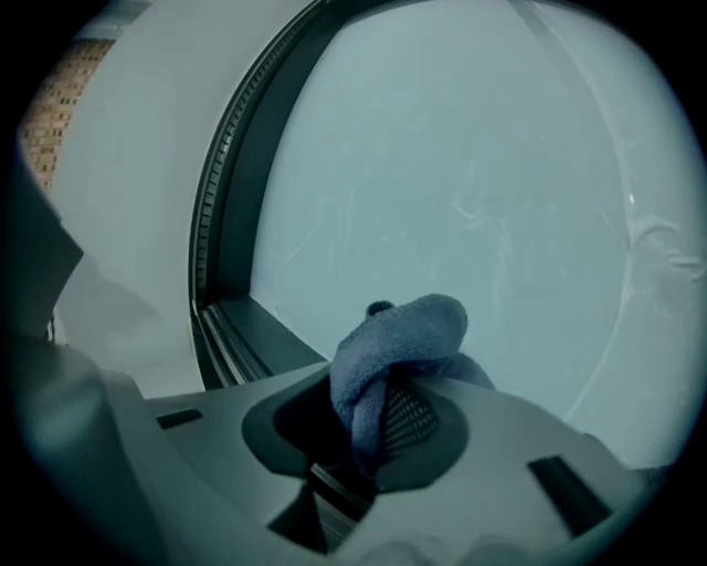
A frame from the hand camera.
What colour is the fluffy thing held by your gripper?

Greyish blue

At what distance from the camera does the spot at pixel column 294, row 262 appear?

18.1 centimetres.

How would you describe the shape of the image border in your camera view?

The view is a rounded fisheye image with dark, blacked-out corners.

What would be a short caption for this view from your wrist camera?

Gripper holding a cloth

What's the depth of the cloth at column 390, row 352 in this frame?

7.2 centimetres.

